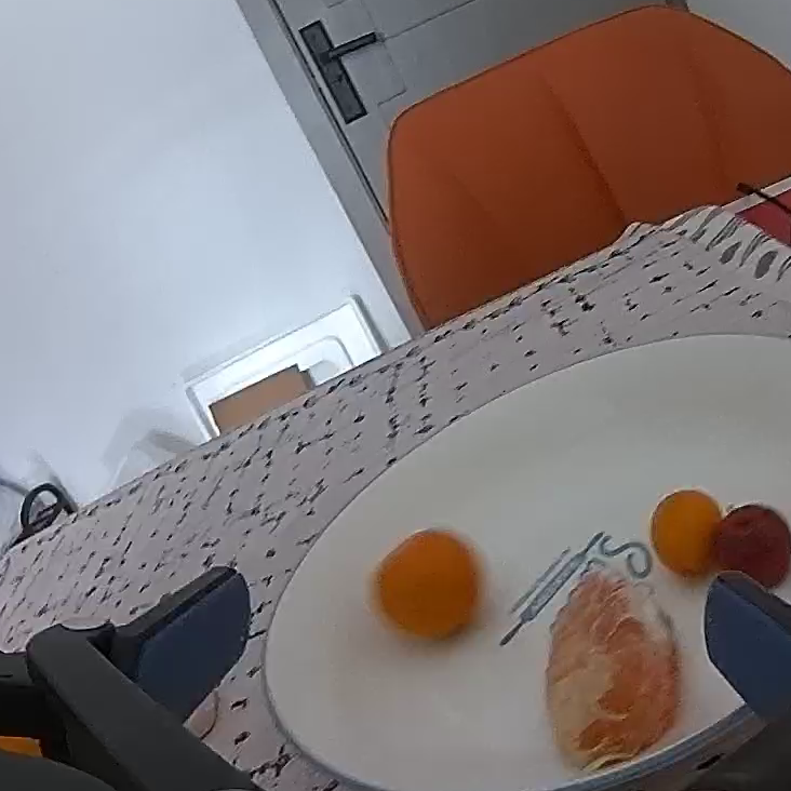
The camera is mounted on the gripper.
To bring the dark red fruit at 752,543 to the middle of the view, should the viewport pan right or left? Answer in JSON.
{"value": "right"}
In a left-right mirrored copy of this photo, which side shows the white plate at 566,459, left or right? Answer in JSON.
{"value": "left"}
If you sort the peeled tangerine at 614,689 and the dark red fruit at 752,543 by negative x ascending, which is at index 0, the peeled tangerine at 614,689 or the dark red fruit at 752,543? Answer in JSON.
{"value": "the dark red fruit"}
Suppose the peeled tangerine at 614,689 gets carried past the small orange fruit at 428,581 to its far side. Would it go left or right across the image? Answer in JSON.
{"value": "left"}
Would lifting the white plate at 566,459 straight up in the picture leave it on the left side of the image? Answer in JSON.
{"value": "no"}
